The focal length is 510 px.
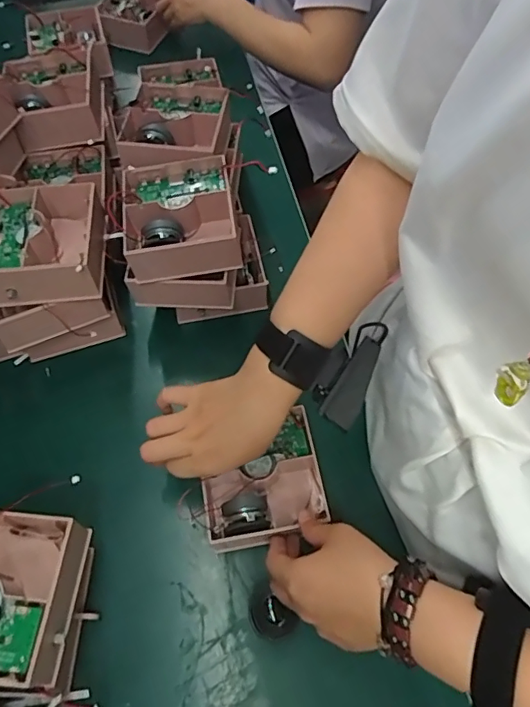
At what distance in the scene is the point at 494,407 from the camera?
0.315 m

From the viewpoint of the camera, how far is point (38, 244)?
0.431 meters

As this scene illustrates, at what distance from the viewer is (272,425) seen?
39.4 cm

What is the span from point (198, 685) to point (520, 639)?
0.813 ft

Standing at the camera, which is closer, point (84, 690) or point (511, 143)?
point (511, 143)

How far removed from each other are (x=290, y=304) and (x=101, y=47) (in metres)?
0.520

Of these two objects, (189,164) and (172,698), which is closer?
(172,698)

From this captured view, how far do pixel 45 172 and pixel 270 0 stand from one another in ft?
1.502

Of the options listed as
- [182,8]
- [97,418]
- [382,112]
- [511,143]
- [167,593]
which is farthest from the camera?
[182,8]

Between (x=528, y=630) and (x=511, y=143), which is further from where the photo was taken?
(x=528, y=630)

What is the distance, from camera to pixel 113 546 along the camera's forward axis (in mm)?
475

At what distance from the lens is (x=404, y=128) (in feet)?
0.995

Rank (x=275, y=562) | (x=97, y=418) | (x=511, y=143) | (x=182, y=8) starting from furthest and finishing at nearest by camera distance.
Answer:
(x=182, y=8), (x=97, y=418), (x=275, y=562), (x=511, y=143)

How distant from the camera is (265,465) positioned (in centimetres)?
46.4

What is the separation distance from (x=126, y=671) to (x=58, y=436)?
0.205 m

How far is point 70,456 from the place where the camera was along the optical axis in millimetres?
500

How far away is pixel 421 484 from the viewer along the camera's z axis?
1.281 ft

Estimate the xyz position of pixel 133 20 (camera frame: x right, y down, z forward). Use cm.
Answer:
(-20.6, -52.3, 74.5)

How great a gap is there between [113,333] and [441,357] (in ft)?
1.148

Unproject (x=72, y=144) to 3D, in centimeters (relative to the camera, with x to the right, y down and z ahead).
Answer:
(-21.6, -23.5, 54.5)

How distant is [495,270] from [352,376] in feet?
0.548

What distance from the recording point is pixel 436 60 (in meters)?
0.268

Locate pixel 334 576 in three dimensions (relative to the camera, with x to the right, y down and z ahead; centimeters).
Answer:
(4.5, 14.6, 36.4)
